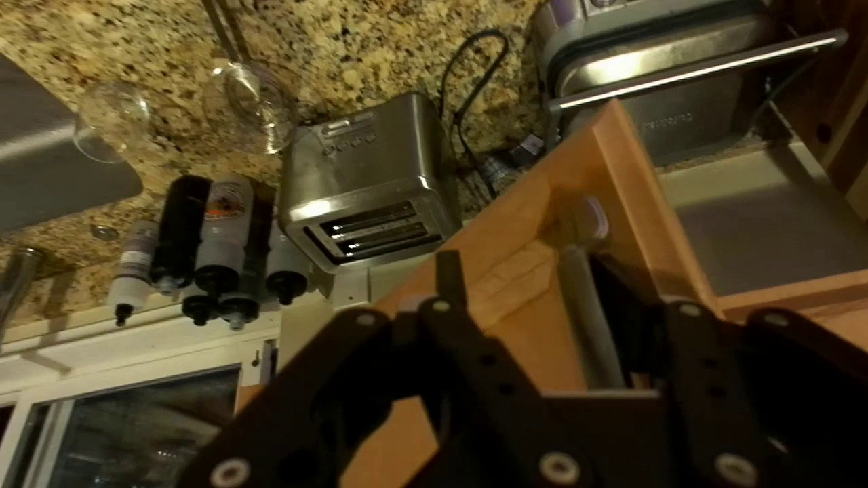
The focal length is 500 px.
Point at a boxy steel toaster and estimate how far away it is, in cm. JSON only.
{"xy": [369, 184], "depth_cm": 71.3}
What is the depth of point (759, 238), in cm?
76.4
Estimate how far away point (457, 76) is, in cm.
78.6
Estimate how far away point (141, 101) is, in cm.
76.3
